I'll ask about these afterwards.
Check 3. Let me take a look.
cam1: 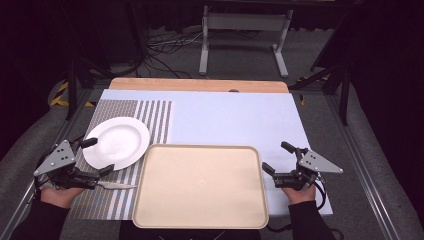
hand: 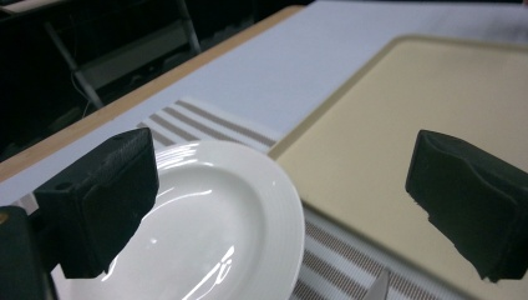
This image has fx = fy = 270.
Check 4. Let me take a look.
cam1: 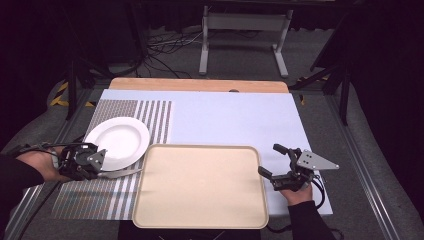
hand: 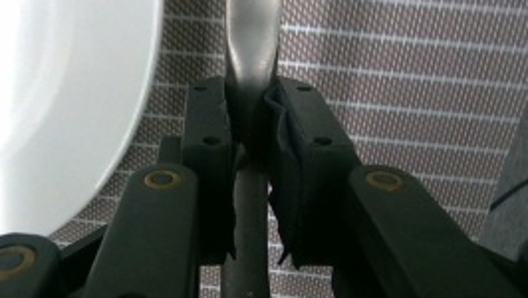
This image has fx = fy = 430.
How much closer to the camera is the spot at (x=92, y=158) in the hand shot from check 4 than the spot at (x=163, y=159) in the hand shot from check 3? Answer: 13.0 centimeters.
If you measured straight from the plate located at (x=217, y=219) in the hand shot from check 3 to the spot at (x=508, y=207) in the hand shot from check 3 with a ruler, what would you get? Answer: 21.3 centimeters.
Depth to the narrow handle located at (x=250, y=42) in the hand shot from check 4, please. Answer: 9.5 centimeters.
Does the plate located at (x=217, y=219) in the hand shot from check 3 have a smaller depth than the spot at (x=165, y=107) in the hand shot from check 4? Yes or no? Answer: No.
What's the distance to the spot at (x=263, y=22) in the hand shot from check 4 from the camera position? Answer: 9.3 centimeters.
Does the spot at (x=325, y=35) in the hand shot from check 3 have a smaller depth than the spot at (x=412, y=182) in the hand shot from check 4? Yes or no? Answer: No.
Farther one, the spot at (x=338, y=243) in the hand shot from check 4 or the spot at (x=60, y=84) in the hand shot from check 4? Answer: The spot at (x=60, y=84) in the hand shot from check 4.
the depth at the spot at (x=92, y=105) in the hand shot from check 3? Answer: 153.1 centimeters.
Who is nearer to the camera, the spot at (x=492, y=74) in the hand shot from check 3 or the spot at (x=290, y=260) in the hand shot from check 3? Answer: The spot at (x=290, y=260) in the hand shot from check 3.
